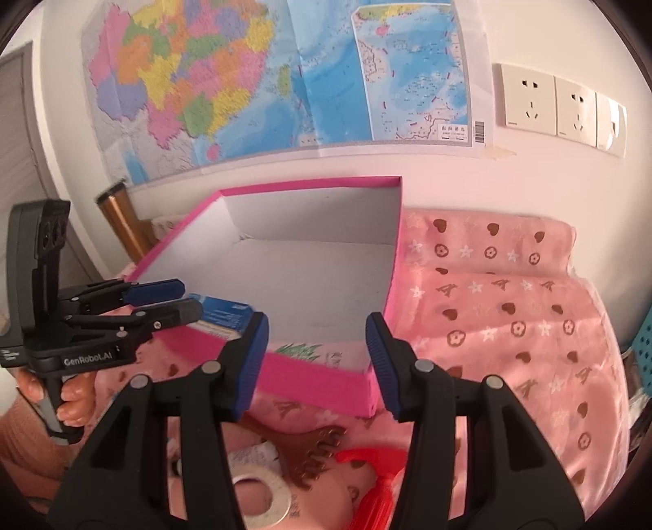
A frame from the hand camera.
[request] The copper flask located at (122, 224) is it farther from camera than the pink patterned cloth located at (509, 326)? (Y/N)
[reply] Y
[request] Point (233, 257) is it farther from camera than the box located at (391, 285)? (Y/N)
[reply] Y
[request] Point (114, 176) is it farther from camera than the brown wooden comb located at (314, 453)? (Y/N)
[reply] Y
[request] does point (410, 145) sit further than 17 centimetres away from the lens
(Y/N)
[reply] Y
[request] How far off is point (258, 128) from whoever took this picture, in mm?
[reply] 338
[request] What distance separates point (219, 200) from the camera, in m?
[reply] 0.388
